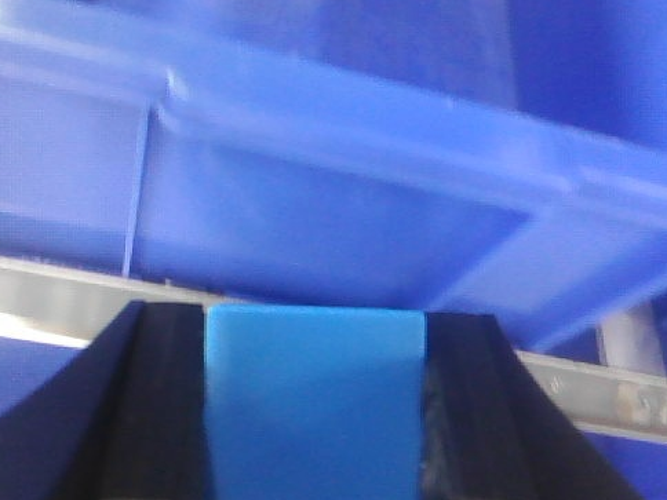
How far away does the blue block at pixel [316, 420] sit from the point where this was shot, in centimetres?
about 10.9 centimetres
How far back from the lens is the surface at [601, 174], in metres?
about 0.211 metres
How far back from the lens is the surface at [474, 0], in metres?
about 0.500 metres
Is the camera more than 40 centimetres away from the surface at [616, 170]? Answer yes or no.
no
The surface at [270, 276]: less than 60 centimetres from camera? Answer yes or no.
yes
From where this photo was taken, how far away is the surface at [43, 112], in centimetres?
about 21.0 centimetres
